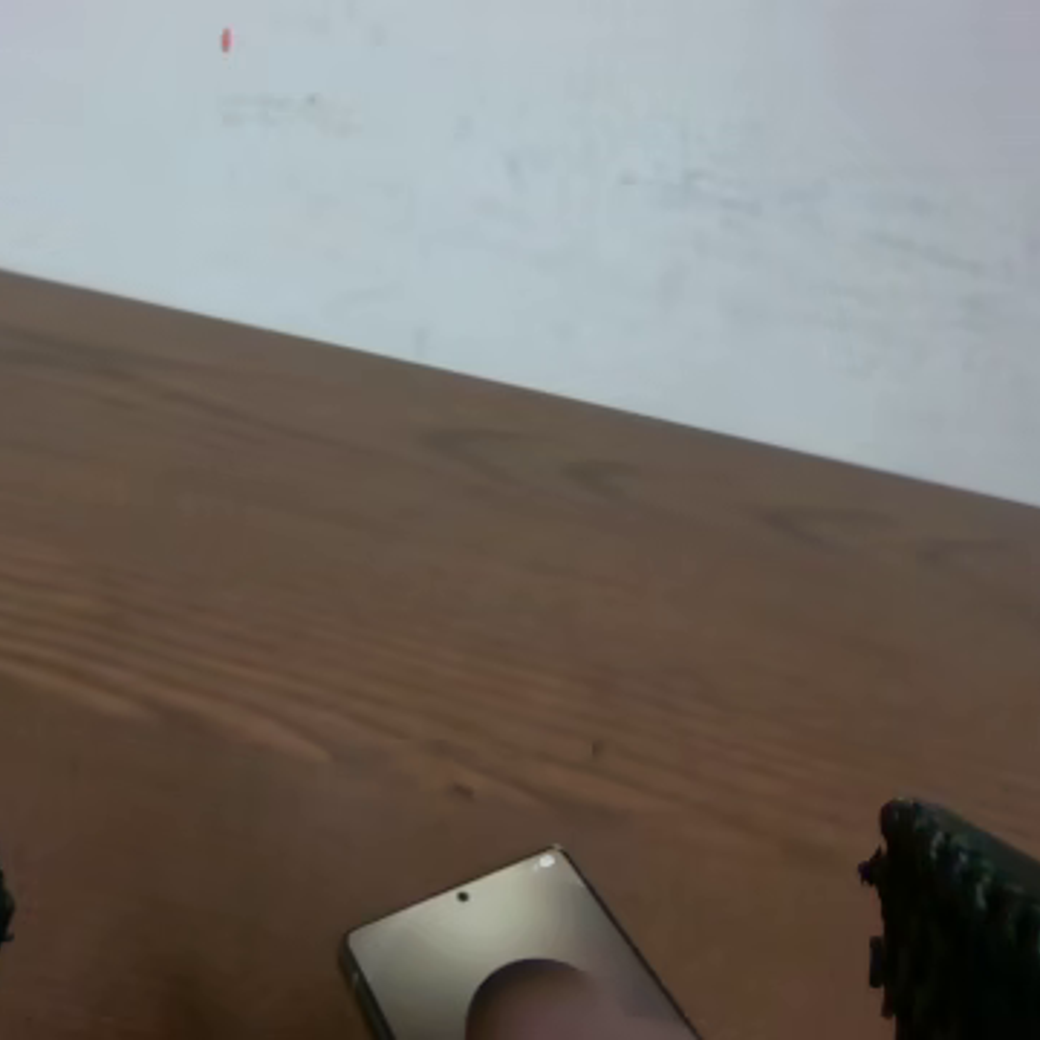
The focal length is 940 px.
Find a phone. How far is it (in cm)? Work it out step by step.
Position in the image: (507, 963)
Opposite edges: (345, 943), (631, 943)
Size in pixels = 631 - 345 = 286 px
Real size: about 8.1 cm
Distance = focal length * real size / size in pixels = 940 * 8.1 / 286 = 26.6 cm
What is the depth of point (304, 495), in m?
0.454
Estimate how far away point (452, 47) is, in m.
0.521
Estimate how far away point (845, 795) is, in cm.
35.3
